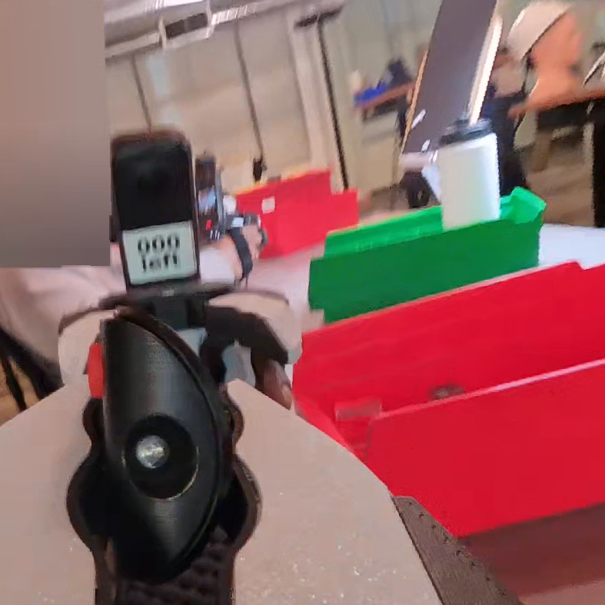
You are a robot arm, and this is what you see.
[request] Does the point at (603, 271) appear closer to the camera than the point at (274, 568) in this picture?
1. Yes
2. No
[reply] 2. No
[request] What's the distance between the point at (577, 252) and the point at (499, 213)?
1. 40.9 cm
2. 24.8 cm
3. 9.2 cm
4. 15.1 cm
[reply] 4. 15.1 cm
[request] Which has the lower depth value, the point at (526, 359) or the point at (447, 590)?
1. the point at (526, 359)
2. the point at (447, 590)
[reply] 2. the point at (447, 590)
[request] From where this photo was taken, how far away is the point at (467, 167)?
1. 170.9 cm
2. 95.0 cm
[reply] 2. 95.0 cm
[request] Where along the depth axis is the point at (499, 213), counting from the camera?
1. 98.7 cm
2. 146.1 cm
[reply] 1. 98.7 cm
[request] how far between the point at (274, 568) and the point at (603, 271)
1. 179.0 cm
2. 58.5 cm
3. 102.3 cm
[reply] 2. 58.5 cm
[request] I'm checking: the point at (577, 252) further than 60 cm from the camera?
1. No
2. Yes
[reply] 2. Yes
